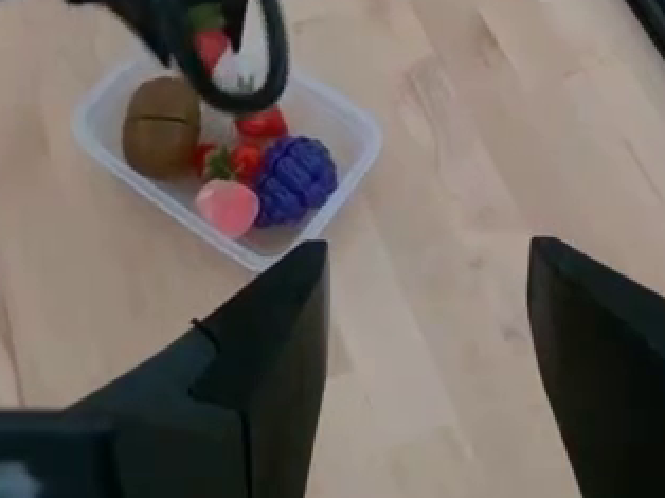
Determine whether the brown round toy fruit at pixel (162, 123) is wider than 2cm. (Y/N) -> Y
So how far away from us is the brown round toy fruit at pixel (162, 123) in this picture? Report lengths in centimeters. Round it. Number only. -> 43
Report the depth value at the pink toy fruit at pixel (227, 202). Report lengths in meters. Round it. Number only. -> 0.41
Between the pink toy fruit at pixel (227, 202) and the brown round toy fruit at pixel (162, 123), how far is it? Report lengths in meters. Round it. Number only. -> 0.07
